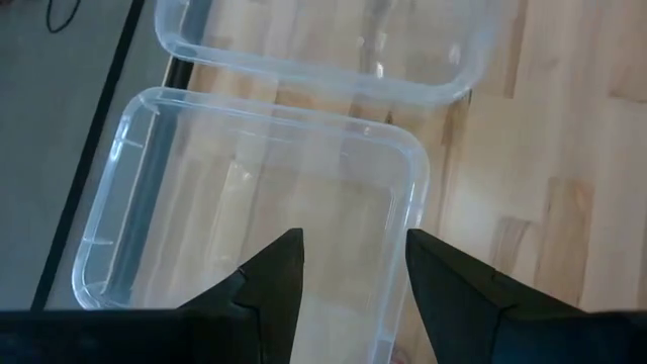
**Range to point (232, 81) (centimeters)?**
42.9cm

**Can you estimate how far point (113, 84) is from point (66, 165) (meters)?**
0.455m

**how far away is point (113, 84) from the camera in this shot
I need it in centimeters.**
158.7cm

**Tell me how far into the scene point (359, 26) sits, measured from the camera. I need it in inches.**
16.0in

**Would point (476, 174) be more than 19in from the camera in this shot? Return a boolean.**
false

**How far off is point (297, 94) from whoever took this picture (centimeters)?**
40.8cm

